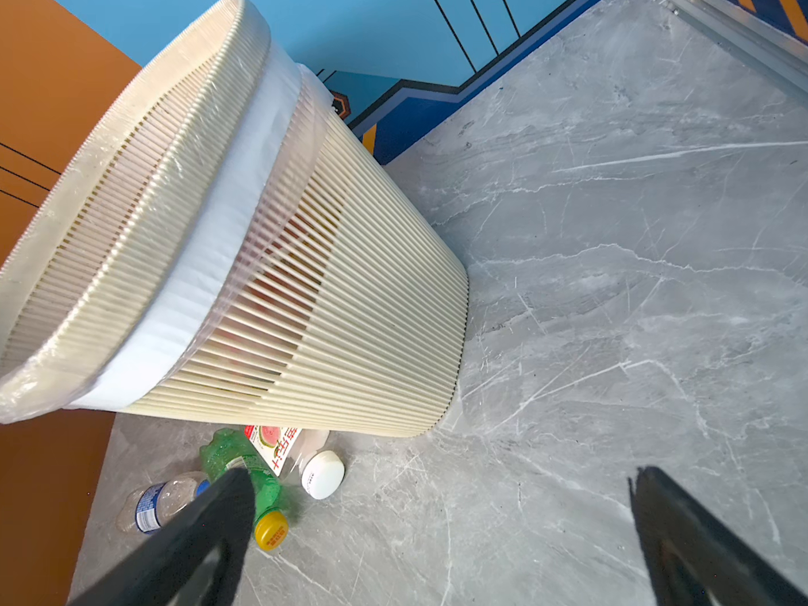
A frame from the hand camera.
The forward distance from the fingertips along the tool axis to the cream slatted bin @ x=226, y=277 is 10.6 centimetres.
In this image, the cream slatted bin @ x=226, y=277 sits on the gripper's left.
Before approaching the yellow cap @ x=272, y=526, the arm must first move 16.6 centimetres left and 30.7 centimetres down.
